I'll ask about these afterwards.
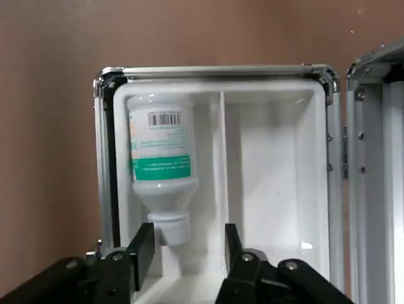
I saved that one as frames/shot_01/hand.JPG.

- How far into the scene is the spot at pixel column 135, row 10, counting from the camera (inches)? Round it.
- 11 inches
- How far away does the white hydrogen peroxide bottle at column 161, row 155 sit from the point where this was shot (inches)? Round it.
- 6 inches
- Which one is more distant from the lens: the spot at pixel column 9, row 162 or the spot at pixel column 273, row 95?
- The spot at pixel column 9, row 162
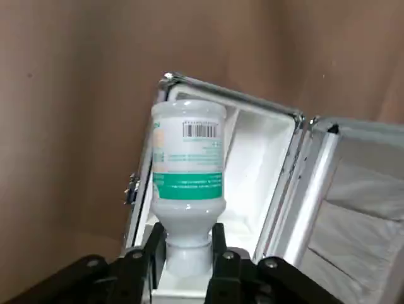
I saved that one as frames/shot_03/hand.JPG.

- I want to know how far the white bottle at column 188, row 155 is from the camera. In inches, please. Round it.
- 5 inches
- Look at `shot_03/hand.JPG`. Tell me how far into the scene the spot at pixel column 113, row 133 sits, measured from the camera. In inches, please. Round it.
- 13 inches
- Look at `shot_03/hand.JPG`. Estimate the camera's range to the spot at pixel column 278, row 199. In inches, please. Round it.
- 11 inches
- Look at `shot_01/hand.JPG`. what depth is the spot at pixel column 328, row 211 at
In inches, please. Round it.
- 7 inches
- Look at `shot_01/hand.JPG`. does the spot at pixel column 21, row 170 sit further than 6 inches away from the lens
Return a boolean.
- True
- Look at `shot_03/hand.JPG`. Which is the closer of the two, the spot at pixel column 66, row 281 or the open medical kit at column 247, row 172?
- The spot at pixel column 66, row 281
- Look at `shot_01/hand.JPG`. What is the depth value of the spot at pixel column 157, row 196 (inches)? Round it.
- 6 inches
